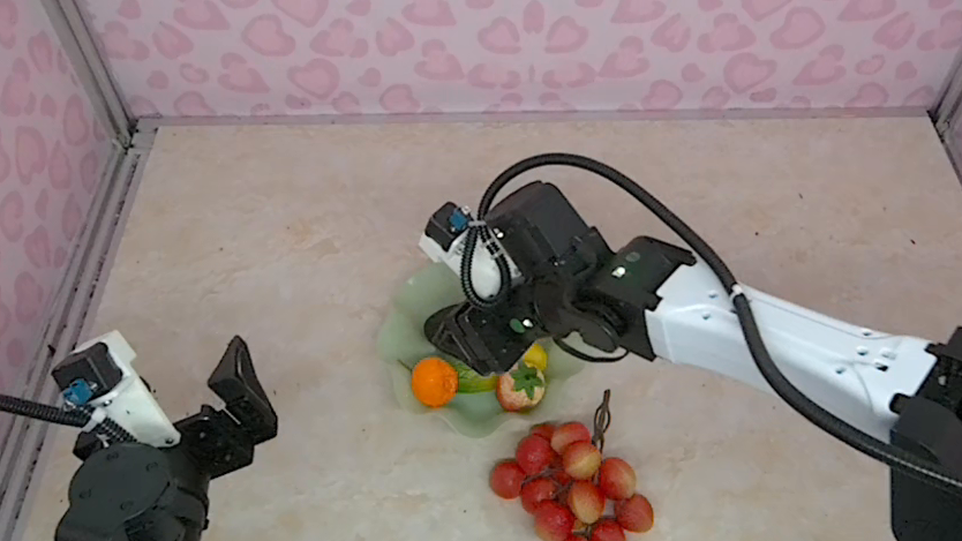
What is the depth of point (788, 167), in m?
1.18
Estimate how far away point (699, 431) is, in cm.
93.7
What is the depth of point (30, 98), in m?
1.06
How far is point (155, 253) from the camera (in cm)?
109.1
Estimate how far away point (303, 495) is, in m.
0.89
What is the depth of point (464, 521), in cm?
87.4
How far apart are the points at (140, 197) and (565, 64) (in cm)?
60.6
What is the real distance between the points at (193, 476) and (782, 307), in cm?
42.2
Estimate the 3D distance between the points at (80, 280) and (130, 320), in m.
0.13
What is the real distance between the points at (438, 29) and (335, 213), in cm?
28.2
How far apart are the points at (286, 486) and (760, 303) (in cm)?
56.0
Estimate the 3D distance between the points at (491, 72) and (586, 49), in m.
0.14
